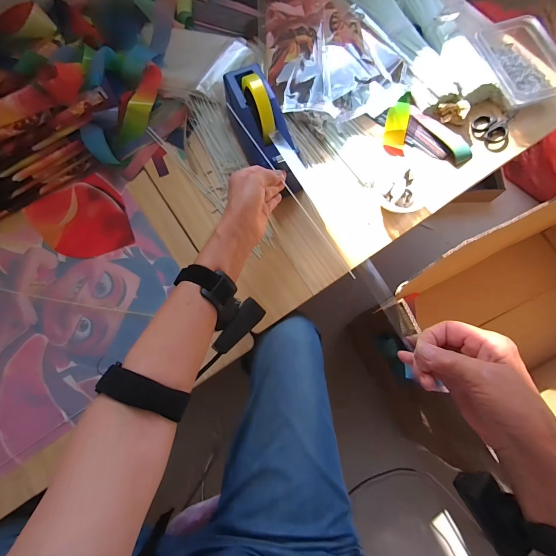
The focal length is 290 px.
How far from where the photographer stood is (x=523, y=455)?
0.23m

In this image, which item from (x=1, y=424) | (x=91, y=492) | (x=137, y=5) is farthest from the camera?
(x=137, y=5)

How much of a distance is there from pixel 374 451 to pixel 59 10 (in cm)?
132.6

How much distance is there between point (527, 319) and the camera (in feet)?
3.35

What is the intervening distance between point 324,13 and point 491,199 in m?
0.85

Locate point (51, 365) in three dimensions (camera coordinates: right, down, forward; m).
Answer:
(-0.365, 0.142, 0.462)

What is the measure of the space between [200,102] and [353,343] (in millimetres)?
808

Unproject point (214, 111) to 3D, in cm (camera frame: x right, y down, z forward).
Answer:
(-12.3, -32.3, 57.0)

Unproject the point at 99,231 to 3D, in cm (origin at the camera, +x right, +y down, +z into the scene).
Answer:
(-32.3, -8.3, 52.2)

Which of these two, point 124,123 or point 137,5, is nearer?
point 124,123

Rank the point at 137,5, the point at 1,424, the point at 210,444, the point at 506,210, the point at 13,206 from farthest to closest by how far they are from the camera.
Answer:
the point at 506,210
the point at 210,444
the point at 137,5
the point at 13,206
the point at 1,424

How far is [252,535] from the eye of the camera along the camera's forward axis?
37.7 centimetres

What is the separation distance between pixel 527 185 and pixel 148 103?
3.966 feet

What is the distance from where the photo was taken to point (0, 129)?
1.526 ft

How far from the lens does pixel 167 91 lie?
0.56 meters

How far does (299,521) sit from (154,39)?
906mm

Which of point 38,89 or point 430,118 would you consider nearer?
point 38,89

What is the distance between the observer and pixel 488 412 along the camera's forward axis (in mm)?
246

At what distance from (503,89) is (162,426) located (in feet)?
2.42

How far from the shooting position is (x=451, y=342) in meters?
0.29

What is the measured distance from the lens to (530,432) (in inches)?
8.82

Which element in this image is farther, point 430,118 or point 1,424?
point 430,118

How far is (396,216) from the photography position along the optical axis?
20.72 inches
